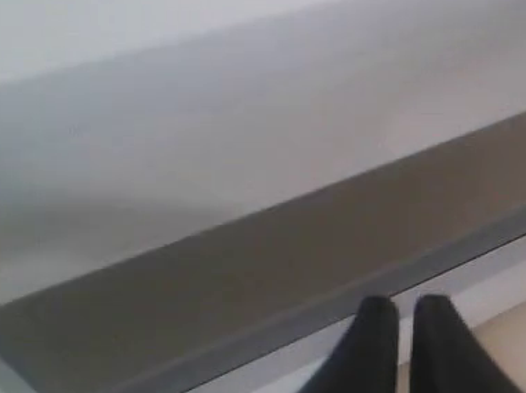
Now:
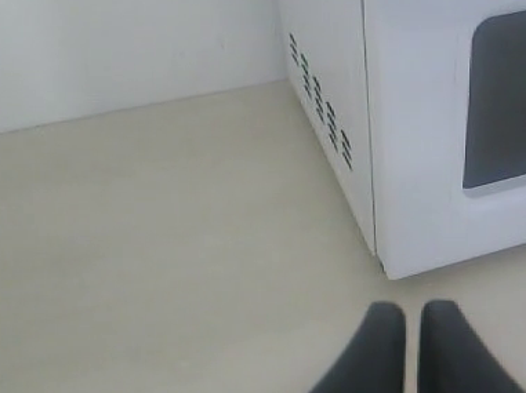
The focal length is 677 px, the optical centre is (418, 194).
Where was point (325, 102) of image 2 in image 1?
out of view
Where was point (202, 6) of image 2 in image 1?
out of view
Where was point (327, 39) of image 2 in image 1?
out of view
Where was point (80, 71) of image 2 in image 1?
out of view
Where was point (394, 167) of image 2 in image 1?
out of view
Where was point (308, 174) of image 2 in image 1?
out of view
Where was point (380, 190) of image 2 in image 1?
out of view
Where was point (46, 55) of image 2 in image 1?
out of view
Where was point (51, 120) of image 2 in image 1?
out of view
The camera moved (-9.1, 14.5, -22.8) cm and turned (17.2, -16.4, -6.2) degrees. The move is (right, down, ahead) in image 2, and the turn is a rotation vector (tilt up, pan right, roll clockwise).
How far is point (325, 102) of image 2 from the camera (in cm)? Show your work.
Match in image 1: out of view, so can't triangulate
Depth by eye ≈ 48.9 cm
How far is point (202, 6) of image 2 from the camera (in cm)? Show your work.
Match in image 1: out of view, so can't triangulate
Depth by eye ≈ 57.1 cm
